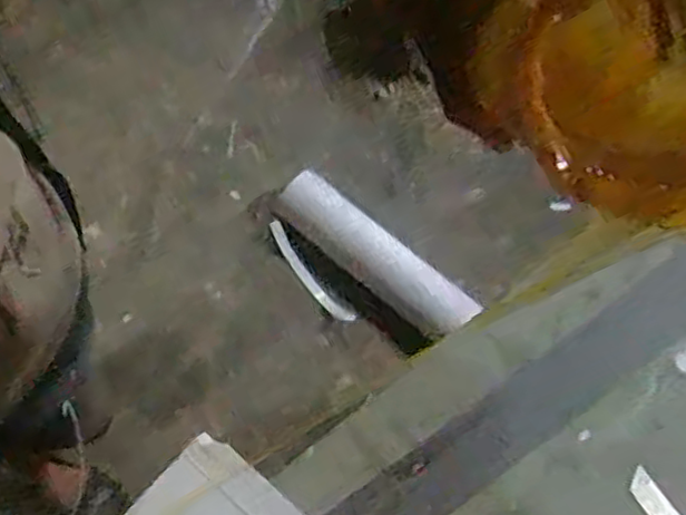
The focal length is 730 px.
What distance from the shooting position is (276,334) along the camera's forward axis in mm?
1407

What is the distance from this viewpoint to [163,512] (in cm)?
31.7

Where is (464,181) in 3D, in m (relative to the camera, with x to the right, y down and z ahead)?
(0.235, -0.153, 1.592)

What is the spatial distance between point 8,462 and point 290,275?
0.91 m

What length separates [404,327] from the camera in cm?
137.2

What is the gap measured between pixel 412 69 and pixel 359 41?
0.14m

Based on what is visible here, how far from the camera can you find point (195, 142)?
1.50m

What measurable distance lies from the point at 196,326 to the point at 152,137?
41.1 cm

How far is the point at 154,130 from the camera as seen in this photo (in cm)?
149.6

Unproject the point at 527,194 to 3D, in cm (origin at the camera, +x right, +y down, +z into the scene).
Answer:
(34.0, -11.8, 152.3)

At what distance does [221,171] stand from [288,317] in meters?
0.34

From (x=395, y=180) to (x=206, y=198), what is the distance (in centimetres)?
42.0

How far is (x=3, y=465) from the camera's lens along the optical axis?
0.54 m

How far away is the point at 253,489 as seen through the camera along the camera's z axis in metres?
0.33

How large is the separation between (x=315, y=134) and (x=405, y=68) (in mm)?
235

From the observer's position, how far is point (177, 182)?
58.17 inches

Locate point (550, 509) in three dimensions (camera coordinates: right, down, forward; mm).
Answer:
(128, 162, 490)

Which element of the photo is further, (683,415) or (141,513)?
(683,415)

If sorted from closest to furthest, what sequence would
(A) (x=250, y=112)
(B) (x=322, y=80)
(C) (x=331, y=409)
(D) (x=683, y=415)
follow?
1. (D) (x=683, y=415)
2. (C) (x=331, y=409)
3. (A) (x=250, y=112)
4. (B) (x=322, y=80)

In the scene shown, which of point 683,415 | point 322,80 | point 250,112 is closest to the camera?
point 683,415

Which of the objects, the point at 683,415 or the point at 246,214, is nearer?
the point at 683,415

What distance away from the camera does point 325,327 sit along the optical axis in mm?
1399
